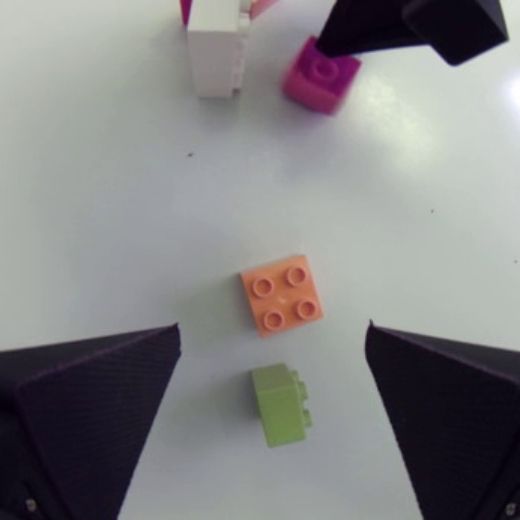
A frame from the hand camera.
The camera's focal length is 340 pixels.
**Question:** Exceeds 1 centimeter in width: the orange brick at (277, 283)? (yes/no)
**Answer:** yes

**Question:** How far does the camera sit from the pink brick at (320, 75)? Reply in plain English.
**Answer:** It's about 14.7 centimeters away.

